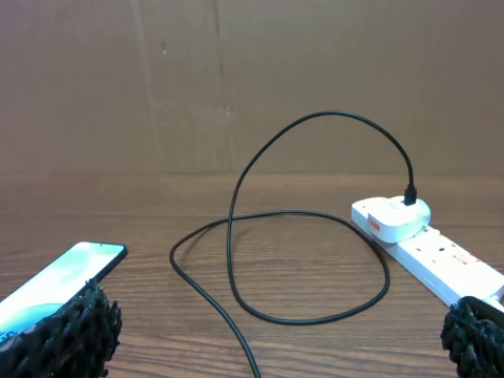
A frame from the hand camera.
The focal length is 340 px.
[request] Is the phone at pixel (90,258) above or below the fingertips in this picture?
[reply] The phone at pixel (90,258) appears above the fingertips in the picture.
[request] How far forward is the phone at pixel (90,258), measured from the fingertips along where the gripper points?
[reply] It's 10.3 inches.
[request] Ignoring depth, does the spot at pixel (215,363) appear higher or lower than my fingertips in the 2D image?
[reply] In the 2D image, the spot at pixel (215,363) appears lower than the fingertips.
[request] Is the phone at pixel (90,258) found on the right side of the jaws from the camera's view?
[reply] no
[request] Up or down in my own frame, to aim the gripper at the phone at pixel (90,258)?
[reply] The gripper should go down.
